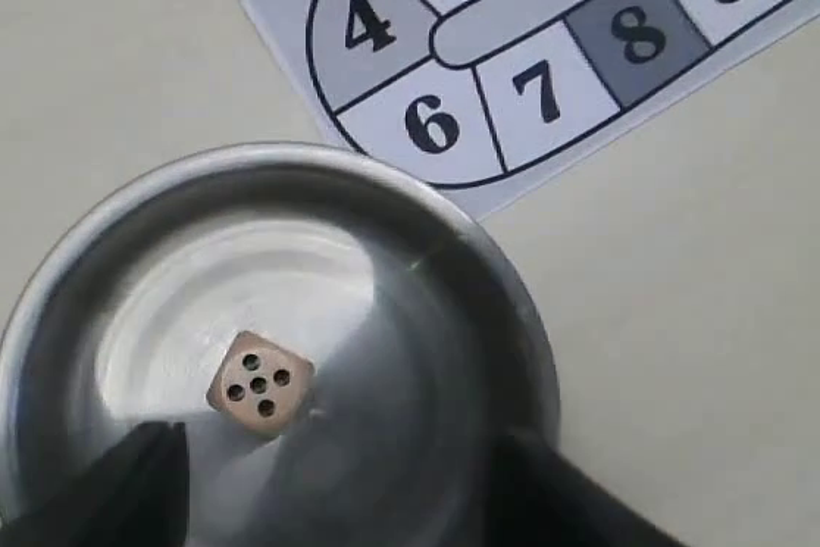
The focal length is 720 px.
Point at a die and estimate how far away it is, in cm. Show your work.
Position in the image: (259, 388)
Edges: (221, 366), (300, 405)
Apparent size = √((300 - 221)² + (405 - 366)²) = 88 px
Physical size ≈ 3.0 cm
Distance = focal length × physical size / apparent size = 720 × 3.0 / 88 = 24.5 cm
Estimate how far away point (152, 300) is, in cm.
26.9
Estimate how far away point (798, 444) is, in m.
0.291
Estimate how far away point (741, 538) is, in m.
0.287
